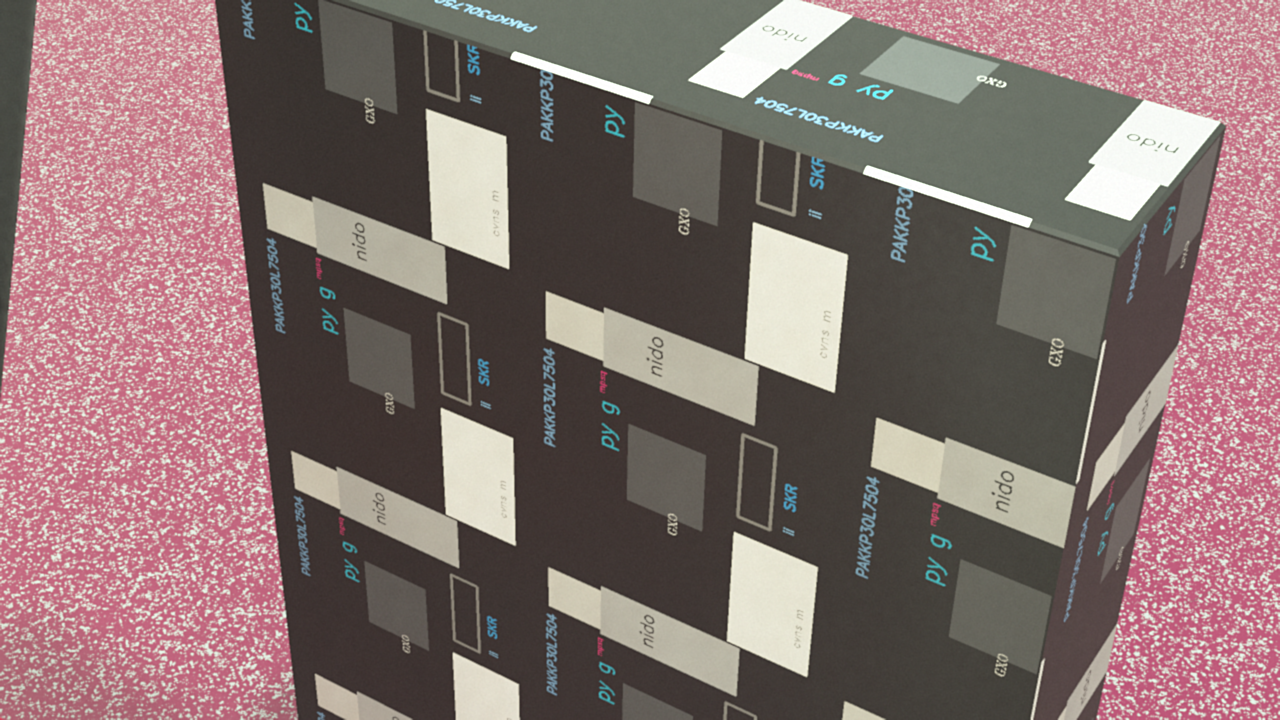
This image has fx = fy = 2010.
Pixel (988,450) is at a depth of 38 centimetres.
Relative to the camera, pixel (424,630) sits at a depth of 51 centimetres.
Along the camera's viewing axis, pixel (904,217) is 36 centimetres out.
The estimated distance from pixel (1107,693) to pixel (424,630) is 25 centimetres.
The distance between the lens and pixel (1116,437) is 39 centimetres.
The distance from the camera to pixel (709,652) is 45 centimetres.
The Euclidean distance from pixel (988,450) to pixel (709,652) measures 10 centimetres.
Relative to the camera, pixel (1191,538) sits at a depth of 70 centimetres.
